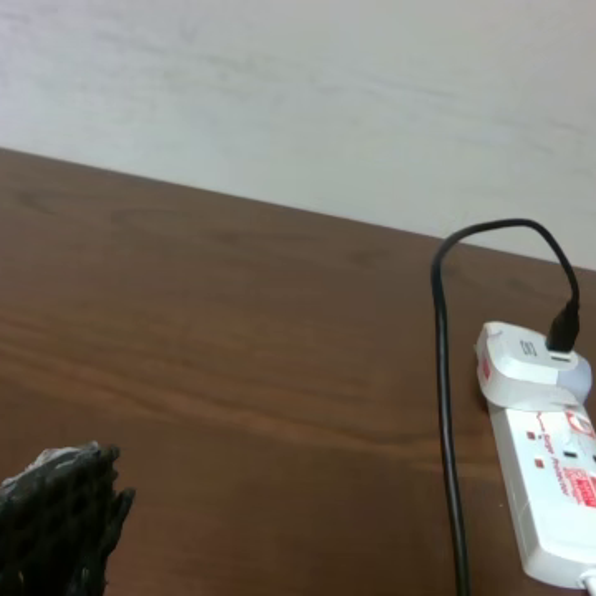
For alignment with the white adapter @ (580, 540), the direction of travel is right.
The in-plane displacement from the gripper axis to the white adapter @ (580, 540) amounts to 10 cm to the right and 15 cm down.
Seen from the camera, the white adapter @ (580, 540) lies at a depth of 27 cm.
